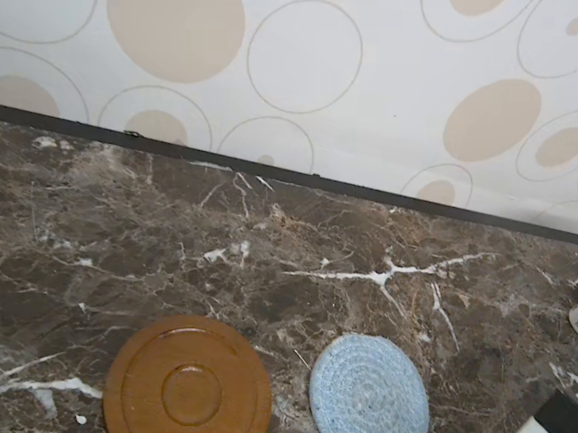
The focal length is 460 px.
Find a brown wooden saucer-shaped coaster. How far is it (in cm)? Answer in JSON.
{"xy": [186, 400], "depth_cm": 30.3}
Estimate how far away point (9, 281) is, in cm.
30.3
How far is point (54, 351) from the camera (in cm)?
29.2
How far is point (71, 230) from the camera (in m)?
0.339
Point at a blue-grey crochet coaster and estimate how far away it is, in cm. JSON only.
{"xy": [367, 389], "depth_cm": 36.6}
